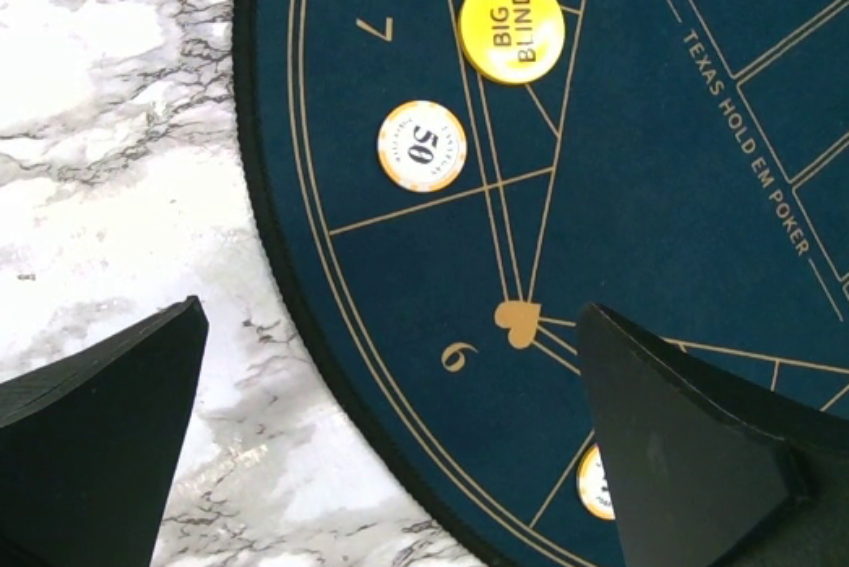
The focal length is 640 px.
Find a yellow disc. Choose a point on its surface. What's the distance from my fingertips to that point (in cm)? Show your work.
Where the fingertips would meet: pixel (388, 319), depth ≈ 14.9 cm
Yellow disc: pixel (512, 18), depth ≈ 28.7 cm
Forward = object depth - fingertip depth = 28.7 - 14.9 = 13.8 cm
Right of the fingertips ≈ 4.9 cm
Down from the fingertips ≈ -11.8 cm
Distance = sqrt(forward^2 + right^2 + down^2) = sqrt(13.8^2 + 4.9^2 + (-11.8)^2) = 18.8 cm
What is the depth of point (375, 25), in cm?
27.7
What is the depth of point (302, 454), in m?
0.28
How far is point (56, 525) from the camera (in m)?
0.09
